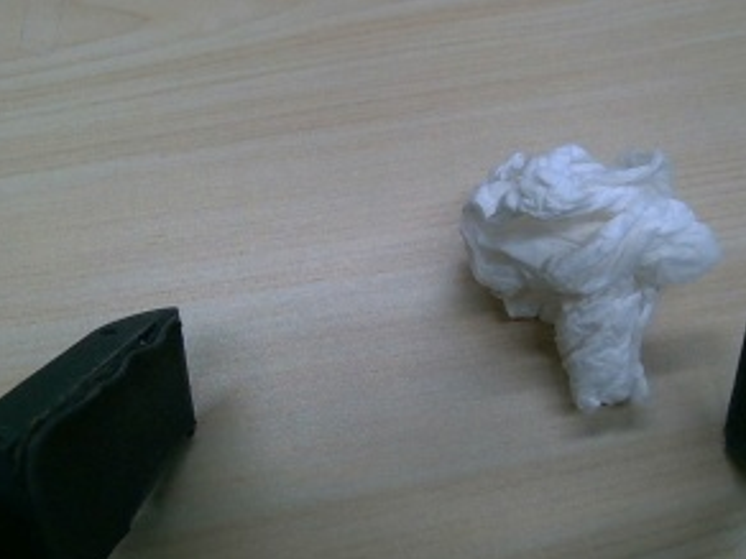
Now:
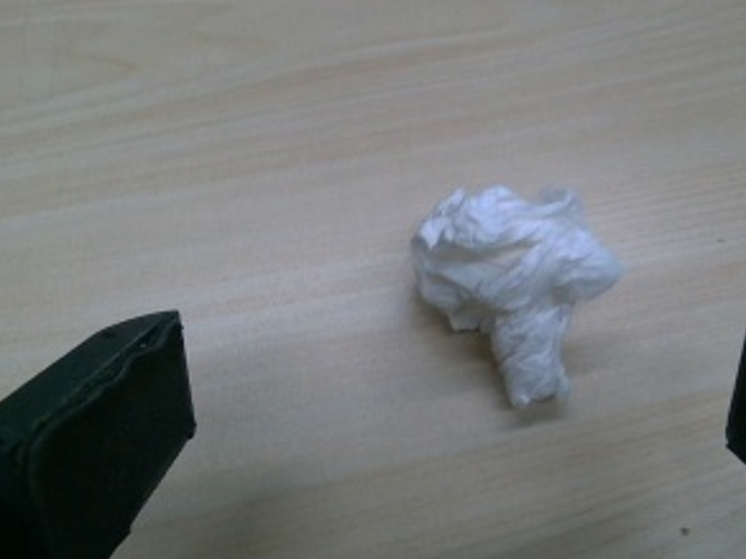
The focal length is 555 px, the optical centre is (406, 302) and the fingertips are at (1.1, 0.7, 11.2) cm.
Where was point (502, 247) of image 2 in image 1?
[577, 217]
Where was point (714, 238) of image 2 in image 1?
out of view
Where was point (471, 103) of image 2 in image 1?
[526, 62]
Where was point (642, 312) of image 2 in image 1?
[737, 303]
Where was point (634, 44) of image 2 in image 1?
[713, 1]
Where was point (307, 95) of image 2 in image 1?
[340, 51]
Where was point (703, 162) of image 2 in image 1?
out of view
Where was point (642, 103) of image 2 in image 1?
[725, 65]
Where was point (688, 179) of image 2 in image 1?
out of view
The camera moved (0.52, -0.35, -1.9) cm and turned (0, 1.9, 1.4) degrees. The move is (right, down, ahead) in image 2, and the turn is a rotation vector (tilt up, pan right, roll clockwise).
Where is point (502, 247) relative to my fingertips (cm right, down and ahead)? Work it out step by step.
In image 1: (577, 217)
Lens distortion: small
Corrected for the turn = (577, 217) rotated by (0, -1.9, -1.4) degrees = (555, 214)
Disparity in x = 555 - 502 = 53 px
Pixels from centre = 555 - 406 = 149 px
Depth = (focal length * move right - pixels from centre * move ahead) / disparity = (555 * 0.52 - 149 * (-1.9)) / 53 = (288.6 - (-283.1)) / 53 = 571.7 / 53 = 10.8 cm
Right of the camera = (x - centre x) * depth / focal length = (502 - 406) * 10.8 / 555 = 1.9 cm
Down from the camera = (y - centre y) * depth / focal length = (247 - 302) * 10.8 / 555 = -1.1 cm
From the fingertips = (right, down, depth) - fingertips = (1.9, -1.1, 10.8) - (1.1, 0.7, 11.2) = (0.8, -1.8, -0.4) cm
Would closing now pinch that exact spot? maybe
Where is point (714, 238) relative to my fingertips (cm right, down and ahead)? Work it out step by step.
In image 1: out of view, so can't triangulate
Depth by eye ≈ 13.4 cm
Right of the camera = (x - centre x) * depth / focal length = (714 - 406) * 13.4 / 555 = 7.4 cm
Down from the camera = (y - centre y) * depth / focal length = (238 - 302) * 13.4 / 555 = -1.5 cm
From the fingertips = (right, down, depth) - fingertips = (7.4, -1.5, 13.4) - (1.1, 0.7, 11.2) = (6.3, -2.2, 2.2) cm
Would closing now pinch that exact spot? no
